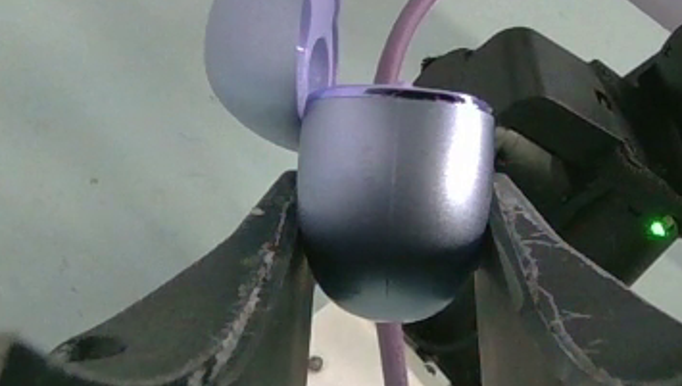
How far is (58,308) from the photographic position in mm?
444

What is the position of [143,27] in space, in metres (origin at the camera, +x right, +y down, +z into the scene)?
(-0.139, -0.117, 0.587)

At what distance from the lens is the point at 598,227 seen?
0.988 feet

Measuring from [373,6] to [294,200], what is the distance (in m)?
0.574

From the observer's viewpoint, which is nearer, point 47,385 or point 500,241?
point 47,385

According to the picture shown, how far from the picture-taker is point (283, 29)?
0.138m

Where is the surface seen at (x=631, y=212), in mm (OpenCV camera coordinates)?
(106, 7, 296)

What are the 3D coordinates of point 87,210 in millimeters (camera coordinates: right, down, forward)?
(-142, 8, 485)

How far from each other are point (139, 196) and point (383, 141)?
0.398 meters

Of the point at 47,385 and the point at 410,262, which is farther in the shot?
the point at 410,262

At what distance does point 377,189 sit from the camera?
12.2 cm

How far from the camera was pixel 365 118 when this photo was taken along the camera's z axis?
12.2 cm

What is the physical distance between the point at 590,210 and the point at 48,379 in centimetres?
28.1

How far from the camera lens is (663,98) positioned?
304 mm

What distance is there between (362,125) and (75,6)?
0.508m

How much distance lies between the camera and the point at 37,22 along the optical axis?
558 millimetres

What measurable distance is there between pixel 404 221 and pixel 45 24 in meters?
0.497

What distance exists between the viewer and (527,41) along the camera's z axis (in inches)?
10.79

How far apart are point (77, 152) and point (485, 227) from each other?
420 mm

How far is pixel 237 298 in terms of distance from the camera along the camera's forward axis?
3.64 inches
